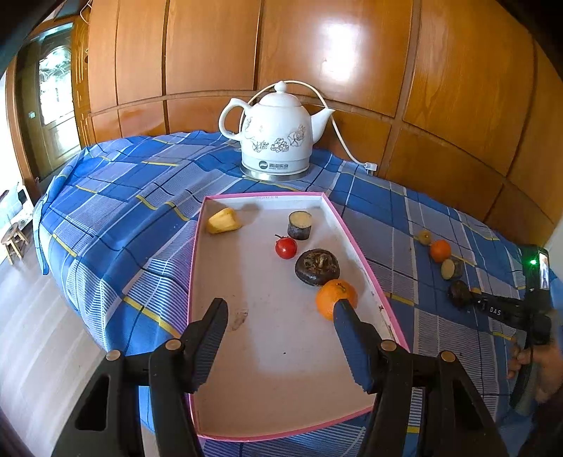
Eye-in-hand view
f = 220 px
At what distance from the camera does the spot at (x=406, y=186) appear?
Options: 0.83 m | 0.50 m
0.50 m
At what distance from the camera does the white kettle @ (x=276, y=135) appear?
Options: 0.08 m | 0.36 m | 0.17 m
0.36 m
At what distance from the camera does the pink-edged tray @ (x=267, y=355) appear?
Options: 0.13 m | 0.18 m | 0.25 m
0.18 m
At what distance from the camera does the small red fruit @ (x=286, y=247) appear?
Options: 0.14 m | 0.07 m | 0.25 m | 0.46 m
0.25 m
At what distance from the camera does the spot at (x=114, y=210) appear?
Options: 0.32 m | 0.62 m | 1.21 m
0.32 m
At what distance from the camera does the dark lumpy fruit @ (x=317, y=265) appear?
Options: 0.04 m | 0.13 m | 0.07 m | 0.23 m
0.23 m
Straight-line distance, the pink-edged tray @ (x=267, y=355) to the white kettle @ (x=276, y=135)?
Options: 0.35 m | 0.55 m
0.35 m
